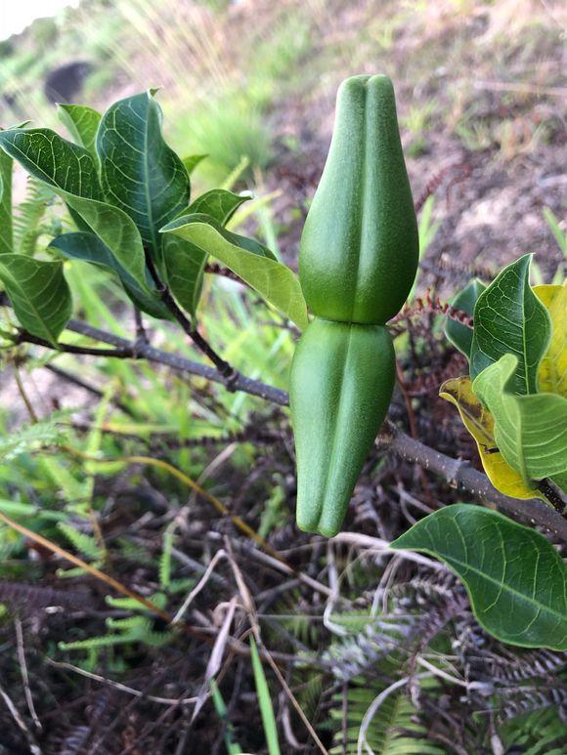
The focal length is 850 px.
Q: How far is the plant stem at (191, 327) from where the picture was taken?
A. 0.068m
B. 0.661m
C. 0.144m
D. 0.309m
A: D.
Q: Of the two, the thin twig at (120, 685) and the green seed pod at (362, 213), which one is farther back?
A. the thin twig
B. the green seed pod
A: A.
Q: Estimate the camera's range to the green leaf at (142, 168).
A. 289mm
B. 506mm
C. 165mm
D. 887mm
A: A.
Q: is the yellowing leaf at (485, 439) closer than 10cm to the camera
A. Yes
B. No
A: B.
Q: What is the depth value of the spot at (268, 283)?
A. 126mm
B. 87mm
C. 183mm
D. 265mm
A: D.
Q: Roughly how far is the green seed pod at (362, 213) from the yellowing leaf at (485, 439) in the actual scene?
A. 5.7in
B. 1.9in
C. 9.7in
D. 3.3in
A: D.
